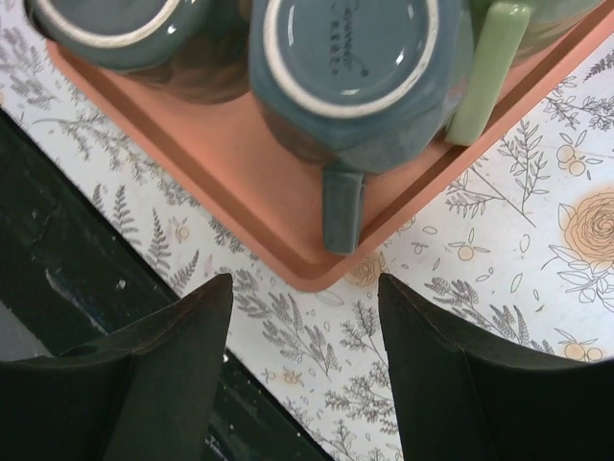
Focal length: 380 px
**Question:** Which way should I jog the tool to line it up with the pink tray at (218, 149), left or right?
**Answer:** left

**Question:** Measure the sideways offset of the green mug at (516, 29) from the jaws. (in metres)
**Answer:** right 0.073 m

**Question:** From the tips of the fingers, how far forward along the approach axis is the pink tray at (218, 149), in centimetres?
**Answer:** about 11.0 cm

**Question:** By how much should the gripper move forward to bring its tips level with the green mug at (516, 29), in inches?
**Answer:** about 2.1 in

